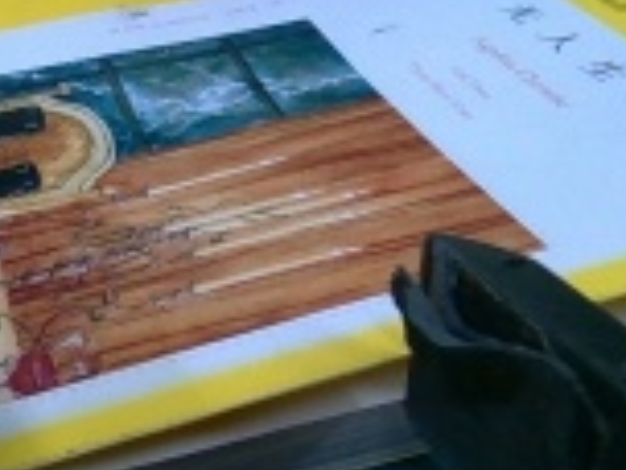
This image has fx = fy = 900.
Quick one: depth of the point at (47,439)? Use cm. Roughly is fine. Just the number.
11

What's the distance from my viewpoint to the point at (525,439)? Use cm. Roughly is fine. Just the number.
8

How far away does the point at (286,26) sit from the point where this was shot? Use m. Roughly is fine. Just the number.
0.18

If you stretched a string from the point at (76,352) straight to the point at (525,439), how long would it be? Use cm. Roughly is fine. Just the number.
6

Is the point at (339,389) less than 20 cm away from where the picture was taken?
yes

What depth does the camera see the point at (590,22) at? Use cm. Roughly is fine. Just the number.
19

